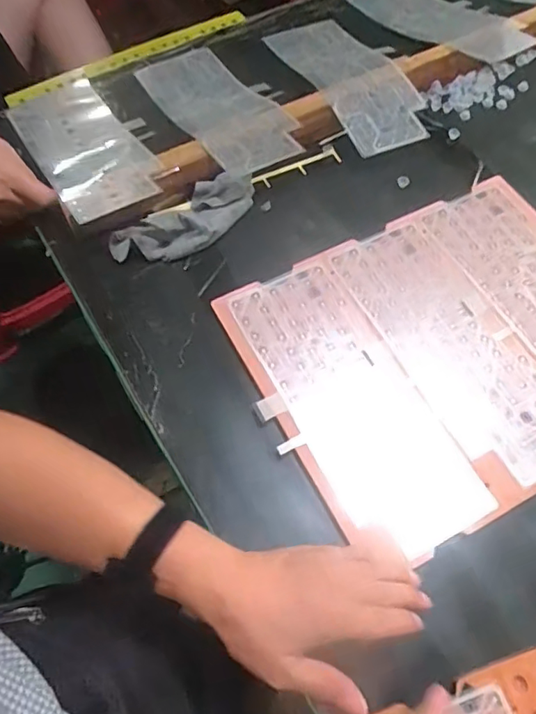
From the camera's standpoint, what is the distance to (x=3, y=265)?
58.83 inches

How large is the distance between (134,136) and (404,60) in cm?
35.6

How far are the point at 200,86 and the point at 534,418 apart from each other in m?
0.590

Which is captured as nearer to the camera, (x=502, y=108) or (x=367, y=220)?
(x=367, y=220)

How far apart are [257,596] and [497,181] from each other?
0.539m

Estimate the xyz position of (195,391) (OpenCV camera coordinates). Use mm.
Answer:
(-71, 34, 530)

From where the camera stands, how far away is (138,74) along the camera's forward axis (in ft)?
2.397

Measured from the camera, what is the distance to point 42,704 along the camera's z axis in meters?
0.342

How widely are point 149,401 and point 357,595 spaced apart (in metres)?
0.263

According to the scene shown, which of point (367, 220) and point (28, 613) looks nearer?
point (28, 613)

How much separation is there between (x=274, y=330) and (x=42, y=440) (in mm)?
255

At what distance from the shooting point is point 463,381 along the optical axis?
0.520m

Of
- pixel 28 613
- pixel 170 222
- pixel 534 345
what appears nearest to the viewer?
pixel 28 613

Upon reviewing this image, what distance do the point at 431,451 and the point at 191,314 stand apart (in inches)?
11.12

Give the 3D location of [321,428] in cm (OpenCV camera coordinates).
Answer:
(5.0, 6.6, 50.2)

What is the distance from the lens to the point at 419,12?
0.797 meters

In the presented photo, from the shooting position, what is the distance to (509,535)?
45.7cm

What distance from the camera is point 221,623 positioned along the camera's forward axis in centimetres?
35.7

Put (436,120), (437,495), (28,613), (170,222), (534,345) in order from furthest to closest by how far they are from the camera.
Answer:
(436,120) > (170,222) > (534,345) > (437,495) > (28,613)

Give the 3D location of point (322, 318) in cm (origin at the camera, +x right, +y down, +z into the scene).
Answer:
(5.6, -4.0, 55.8)

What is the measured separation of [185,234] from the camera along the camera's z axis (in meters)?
0.602

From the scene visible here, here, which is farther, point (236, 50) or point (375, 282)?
point (236, 50)

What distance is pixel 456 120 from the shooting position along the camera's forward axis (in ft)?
2.295
